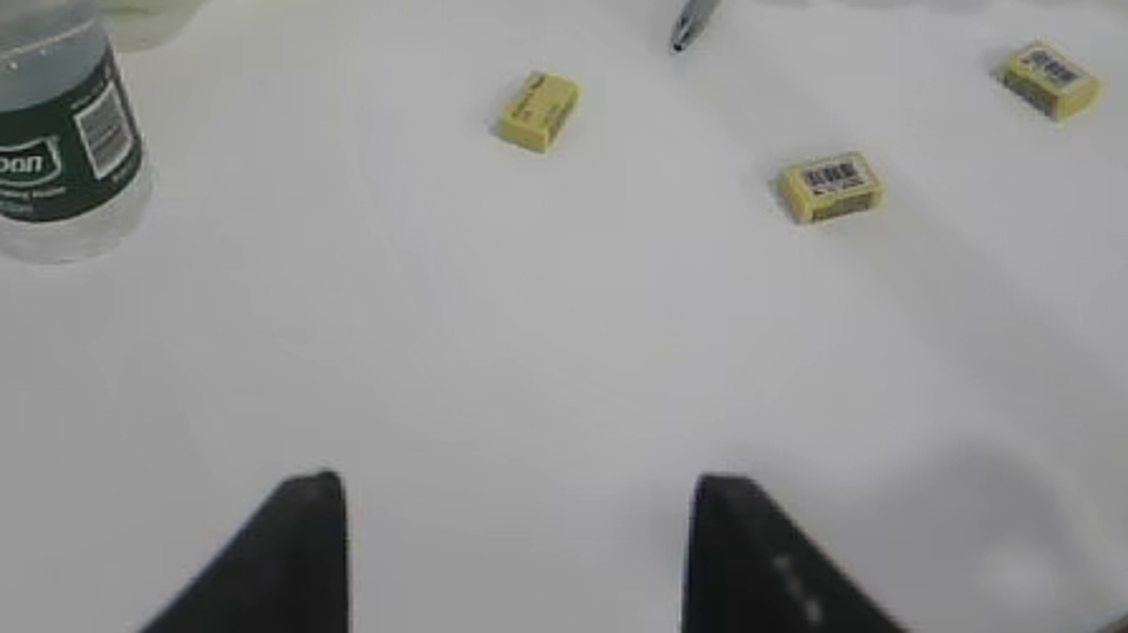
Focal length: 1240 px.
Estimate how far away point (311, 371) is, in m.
0.41
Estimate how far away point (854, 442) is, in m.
0.39
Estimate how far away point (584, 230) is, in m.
0.45
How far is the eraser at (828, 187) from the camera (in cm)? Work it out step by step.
Physical size ≈ 3.3 cm
Opposite edges: (785, 198), (873, 177)
Size in pixels = √((873 − 785)² + (198 − 177)²) = 90 px
Distance from the camera = focal length × physical size / size in pixels = 1240 × 3.3 / 90 = 45.5 cm
